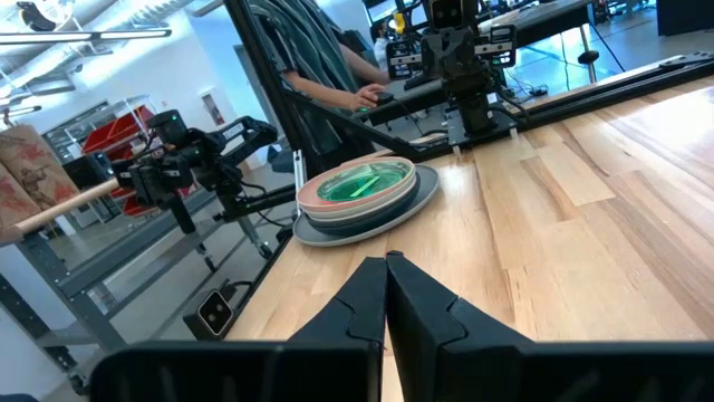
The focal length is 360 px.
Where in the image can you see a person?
(318,56)

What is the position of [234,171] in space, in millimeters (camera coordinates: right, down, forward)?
(-296, -81, 897)

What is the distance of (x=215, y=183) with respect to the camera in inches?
34.83

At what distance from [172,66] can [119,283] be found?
4396mm

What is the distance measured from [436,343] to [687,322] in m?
0.282

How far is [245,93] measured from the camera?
18.569 ft

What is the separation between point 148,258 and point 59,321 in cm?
58.4

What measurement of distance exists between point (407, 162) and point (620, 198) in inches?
11.38

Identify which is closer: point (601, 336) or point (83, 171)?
point (601, 336)

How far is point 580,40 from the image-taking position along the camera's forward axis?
1.381 m

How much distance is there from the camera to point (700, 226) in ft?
1.029

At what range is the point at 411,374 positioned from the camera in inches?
3.08

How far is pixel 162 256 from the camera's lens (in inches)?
85.71

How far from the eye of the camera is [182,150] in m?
0.830

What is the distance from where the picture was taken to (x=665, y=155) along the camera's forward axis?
1.420 feet

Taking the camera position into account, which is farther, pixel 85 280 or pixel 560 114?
pixel 85 280

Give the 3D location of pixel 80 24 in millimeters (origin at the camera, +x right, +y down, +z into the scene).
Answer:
(-3633, -2391, 4770)

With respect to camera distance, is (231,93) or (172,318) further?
(231,93)
